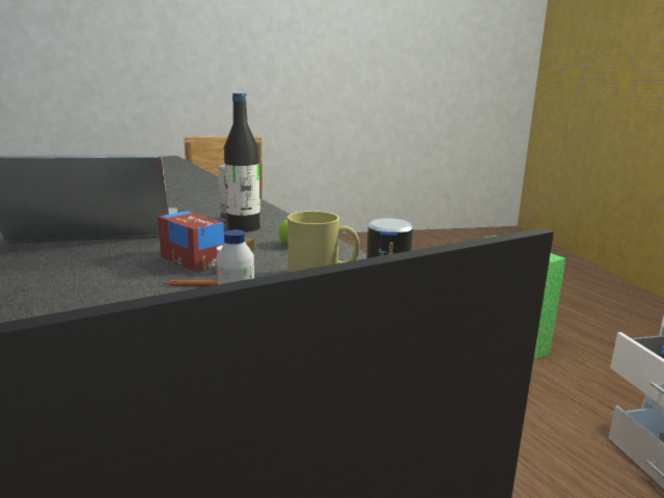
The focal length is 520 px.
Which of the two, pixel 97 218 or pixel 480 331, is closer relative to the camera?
pixel 480 331

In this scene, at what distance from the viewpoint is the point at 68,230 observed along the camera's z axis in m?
1.077

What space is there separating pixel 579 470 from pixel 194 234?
57.53 inches

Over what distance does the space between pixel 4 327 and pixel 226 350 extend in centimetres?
17.7

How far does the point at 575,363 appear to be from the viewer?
2290 mm

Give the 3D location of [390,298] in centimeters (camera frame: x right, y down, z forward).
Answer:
(6.4, 5.4, 56.7)

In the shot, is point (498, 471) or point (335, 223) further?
point (335, 223)

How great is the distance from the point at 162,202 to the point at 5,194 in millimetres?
283

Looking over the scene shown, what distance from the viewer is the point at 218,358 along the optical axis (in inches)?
18.93

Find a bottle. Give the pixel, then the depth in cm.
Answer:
[242,171], 113.8 cm

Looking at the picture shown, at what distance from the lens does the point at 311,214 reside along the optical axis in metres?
0.936

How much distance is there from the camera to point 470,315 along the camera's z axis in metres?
0.641

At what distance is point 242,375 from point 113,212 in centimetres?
69.8

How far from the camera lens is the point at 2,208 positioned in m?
1.009

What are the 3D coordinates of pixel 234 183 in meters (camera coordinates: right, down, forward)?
(-0.213, -0.145, 1.146)

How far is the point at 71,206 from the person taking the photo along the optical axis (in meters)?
1.036

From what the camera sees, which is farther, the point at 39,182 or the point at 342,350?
the point at 39,182

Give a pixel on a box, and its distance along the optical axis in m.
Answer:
(190, 240), 0.922 m

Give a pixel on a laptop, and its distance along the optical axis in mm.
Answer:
(81, 197), 1026 mm

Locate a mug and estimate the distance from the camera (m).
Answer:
[315,240], 0.862 m

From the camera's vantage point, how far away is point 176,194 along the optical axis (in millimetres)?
1541
